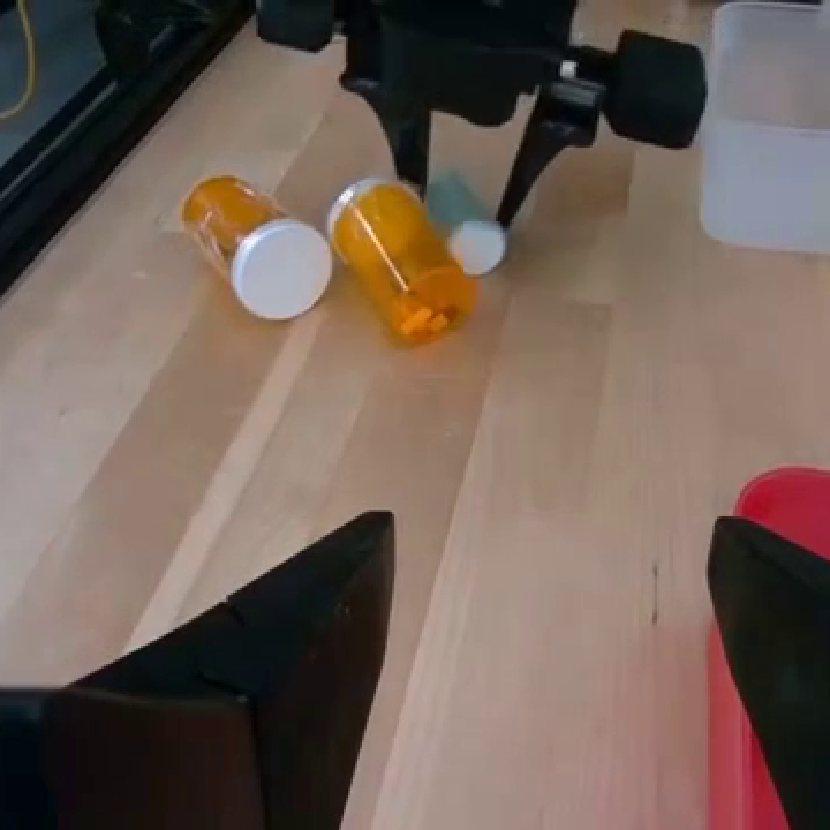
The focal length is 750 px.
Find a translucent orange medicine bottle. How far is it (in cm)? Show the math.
Position in the image: (418, 287)
Opposite edges: (352, 188), (446, 328)
Apparent size = √((446 − 352)² + (328 − 188)²) = 169 px
Actual size ≈ 7.4 cm
Depth = focal length × actual size ÷ apparent size = 750 × 7.4 ÷ 169 = 32.8 cm
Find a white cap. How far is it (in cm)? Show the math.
Position in the image: (284, 257)
Opposite edges: (245, 305), (317, 233)
Apparent size = √((317 − 245)² + (305 − 233)²) = 102 px
Actual size ≈ 4.4 cm
Depth = focal length × actual size ÷ apparent size = 750 × 4.4 ÷ 102 = 32.4 cm
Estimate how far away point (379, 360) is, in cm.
32.5
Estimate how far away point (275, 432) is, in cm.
30.0
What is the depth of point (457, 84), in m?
0.270
